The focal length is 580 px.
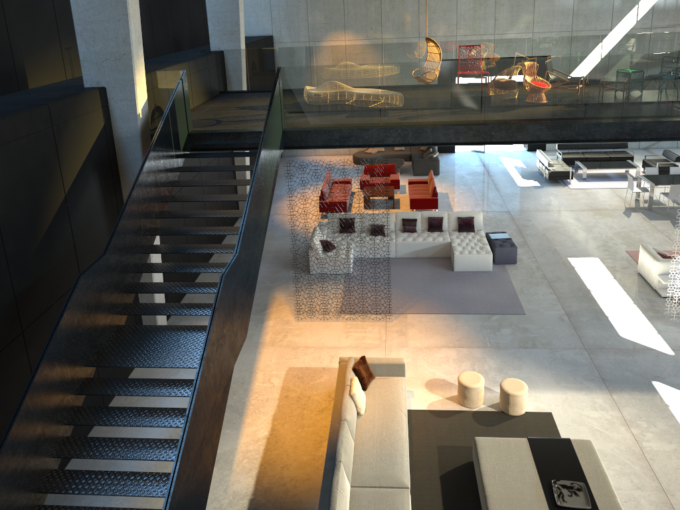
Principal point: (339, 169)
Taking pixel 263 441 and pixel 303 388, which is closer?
pixel 263 441

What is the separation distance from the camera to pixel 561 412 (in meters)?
8.64

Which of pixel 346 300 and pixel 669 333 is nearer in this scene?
pixel 669 333

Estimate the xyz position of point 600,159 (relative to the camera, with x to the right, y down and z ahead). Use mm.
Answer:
(9045, -353, 20222)

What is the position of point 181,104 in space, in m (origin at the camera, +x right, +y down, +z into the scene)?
(-2.78, -1.15, 10.25)

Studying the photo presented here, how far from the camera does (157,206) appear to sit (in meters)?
9.11

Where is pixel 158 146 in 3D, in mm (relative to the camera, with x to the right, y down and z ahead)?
(-2867, -370, 9197)

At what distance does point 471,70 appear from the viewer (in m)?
15.0

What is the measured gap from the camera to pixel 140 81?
947 cm

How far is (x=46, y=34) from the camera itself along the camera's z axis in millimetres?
10006

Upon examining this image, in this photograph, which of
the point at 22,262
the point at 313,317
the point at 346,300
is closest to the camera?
the point at 22,262

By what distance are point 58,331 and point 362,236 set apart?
28.5ft

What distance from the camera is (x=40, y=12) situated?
32.3 ft

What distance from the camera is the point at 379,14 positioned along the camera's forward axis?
2196cm

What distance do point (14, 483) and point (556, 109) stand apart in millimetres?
11387

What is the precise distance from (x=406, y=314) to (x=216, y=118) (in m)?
5.52

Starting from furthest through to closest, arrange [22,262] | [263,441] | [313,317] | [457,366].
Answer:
[313,317] > [457,366] > [263,441] > [22,262]

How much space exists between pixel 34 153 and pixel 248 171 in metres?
9.64

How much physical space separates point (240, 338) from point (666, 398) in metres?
6.51

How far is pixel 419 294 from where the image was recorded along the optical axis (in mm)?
12260

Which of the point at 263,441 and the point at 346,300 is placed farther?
the point at 346,300

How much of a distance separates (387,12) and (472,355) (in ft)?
49.0

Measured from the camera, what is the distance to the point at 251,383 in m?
9.64
